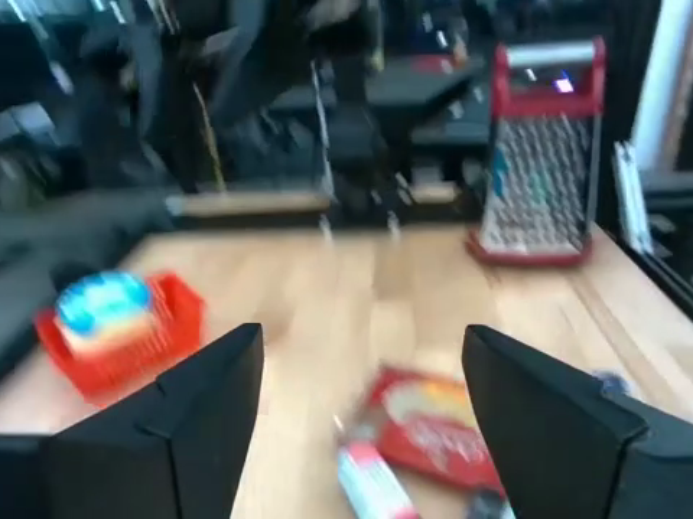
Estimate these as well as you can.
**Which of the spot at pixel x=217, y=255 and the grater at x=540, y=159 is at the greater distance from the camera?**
The spot at pixel x=217, y=255 is more distant.

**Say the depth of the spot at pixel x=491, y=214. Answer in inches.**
The spot at pixel x=491, y=214 sits about 23.5 inches away.

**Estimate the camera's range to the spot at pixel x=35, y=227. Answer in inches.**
Depth: 127.7 inches.

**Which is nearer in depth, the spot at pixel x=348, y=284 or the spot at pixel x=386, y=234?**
The spot at pixel x=348, y=284 is closer to the camera.

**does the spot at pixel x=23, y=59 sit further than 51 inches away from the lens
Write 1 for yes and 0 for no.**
1

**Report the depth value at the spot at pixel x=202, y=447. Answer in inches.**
Maybe 2.6 inches.

